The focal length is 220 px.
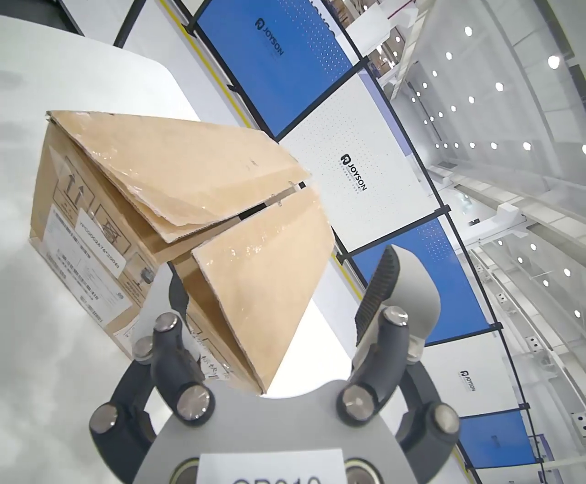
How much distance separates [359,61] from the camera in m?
1.78

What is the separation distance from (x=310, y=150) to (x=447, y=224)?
1544 mm

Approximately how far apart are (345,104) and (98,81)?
2.09 m

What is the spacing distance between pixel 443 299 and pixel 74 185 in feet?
9.88

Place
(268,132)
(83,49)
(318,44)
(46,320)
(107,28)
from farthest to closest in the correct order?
1. (268,132)
2. (318,44)
3. (107,28)
4. (83,49)
5. (46,320)

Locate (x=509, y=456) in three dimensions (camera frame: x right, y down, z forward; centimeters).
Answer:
(334.0, 300.6, 281.3)

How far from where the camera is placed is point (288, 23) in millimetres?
1714

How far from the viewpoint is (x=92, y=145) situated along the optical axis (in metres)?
0.14

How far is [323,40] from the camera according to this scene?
1.72 metres

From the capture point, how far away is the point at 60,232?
19.6cm

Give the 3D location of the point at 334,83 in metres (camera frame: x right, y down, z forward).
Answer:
(0.463, -1.472, 1.884)

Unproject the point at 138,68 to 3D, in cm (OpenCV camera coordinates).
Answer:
(-32.4, -40.8, 46.5)

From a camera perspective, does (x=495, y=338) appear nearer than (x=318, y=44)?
No

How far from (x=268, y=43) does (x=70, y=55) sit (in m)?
2.11

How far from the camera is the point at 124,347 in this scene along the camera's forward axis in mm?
247

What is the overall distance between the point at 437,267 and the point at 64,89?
282.7 centimetres

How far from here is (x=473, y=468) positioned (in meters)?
3.10

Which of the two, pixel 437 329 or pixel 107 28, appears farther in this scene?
pixel 437 329

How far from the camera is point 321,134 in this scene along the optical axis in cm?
214.1

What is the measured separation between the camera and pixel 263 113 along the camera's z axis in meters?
2.19

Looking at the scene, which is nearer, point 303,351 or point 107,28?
point 303,351

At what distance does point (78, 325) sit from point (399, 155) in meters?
2.40

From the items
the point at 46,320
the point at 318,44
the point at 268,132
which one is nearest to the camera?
the point at 46,320
